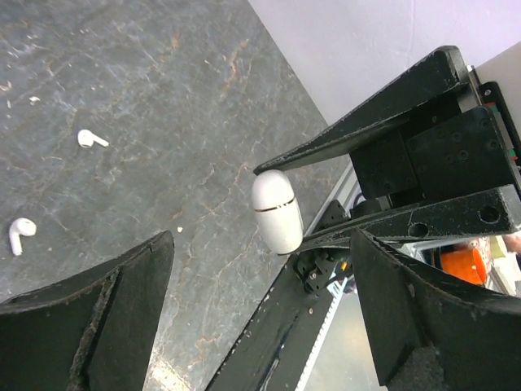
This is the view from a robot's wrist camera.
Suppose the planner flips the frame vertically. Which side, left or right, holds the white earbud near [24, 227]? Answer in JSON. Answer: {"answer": "left"}
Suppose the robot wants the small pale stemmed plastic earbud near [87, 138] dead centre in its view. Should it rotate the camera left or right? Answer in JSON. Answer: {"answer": "left"}
